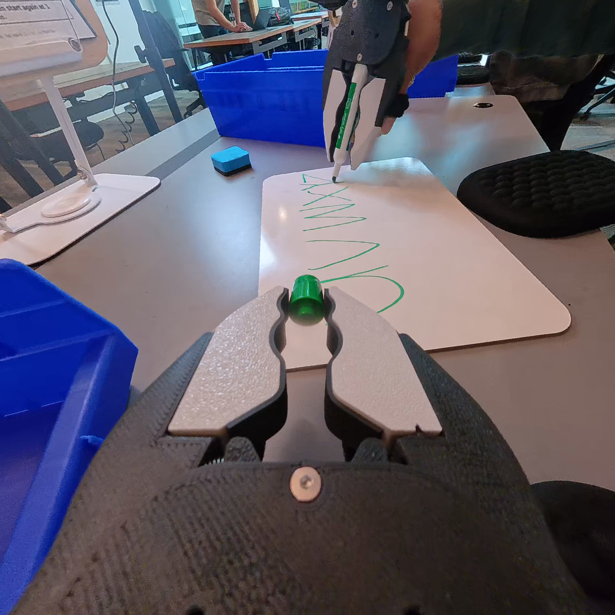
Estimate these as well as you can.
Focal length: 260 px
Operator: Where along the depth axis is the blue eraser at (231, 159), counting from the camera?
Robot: Approximately 397 millimetres
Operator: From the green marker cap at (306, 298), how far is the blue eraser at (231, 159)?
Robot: Approximately 374 millimetres
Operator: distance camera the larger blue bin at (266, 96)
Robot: Approximately 432 millimetres
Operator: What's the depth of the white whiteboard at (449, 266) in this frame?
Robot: Approximately 230 millimetres
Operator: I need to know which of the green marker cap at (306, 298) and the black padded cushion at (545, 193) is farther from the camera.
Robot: The black padded cushion
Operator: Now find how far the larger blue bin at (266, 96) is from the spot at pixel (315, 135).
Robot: Approximately 102 millimetres
